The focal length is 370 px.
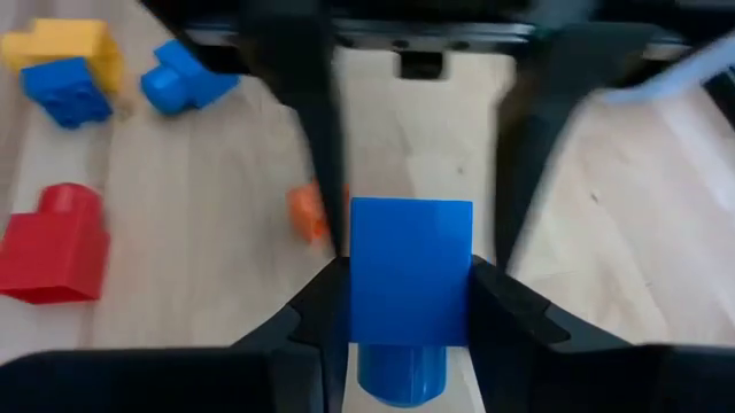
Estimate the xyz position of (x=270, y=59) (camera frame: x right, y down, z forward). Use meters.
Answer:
(-0.029, -0.043, 0.107)

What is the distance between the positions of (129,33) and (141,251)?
6.87 inches

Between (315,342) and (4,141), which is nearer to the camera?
(315,342)

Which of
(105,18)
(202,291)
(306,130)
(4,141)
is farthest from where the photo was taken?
(105,18)

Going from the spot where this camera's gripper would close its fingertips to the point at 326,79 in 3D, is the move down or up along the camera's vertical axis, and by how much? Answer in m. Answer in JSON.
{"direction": "up", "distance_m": 0.057}

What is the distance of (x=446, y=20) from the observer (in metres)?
0.120

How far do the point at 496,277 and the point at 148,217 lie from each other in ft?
0.665

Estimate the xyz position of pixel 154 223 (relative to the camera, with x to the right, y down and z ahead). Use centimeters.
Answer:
(-12.4, 0.9, 21.4)

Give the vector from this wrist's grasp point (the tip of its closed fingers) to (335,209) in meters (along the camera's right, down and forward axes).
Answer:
(-0.021, -0.018, 0.008)

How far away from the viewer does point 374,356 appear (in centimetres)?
9.8

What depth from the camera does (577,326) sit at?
0.066 meters

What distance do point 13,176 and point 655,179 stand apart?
17.06 inches

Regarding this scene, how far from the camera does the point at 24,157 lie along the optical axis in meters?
0.220

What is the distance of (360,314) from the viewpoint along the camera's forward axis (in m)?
0.095

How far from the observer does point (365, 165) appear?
9.93 inches

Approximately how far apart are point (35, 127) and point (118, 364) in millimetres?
275

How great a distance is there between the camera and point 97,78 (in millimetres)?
229

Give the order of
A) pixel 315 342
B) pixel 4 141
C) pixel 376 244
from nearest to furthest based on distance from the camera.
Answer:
pixel 315 342
pixel 376 244
pixel 4 141

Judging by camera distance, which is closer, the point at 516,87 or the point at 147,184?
the point at 516,87

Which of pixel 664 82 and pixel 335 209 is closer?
pixel 335 209

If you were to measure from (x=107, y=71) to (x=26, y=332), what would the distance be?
0.525 ft

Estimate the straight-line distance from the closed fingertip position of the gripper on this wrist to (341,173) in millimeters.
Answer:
36

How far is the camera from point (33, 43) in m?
0.219

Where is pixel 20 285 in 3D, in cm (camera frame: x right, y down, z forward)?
(-15.3, 3.4, 16.2)

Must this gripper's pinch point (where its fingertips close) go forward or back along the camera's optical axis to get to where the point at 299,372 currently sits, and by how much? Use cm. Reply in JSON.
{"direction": "back", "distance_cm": 5.6}

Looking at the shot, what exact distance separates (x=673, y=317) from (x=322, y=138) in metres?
0.258

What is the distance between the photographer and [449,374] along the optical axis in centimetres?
20.2
